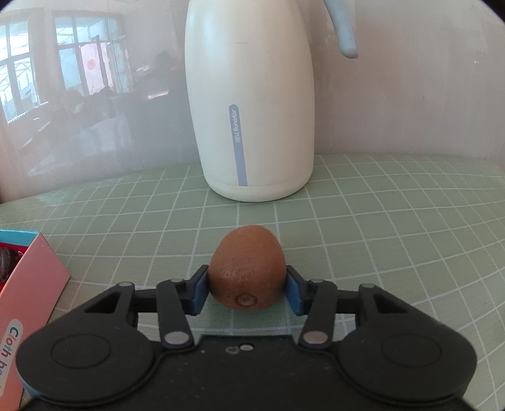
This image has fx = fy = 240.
The real width of the brown kiwi is roughly 4 cm.
The green checked tablecloth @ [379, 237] and the tall white thermos jug @ [252, 104] are 15 cm apart.
Of the brown kiwi and the tall white thermos jug, the one in front from the camera's view is the brown kiwi.
In camera coordinates, the green checked tablecloth has a depth of 18 cm.
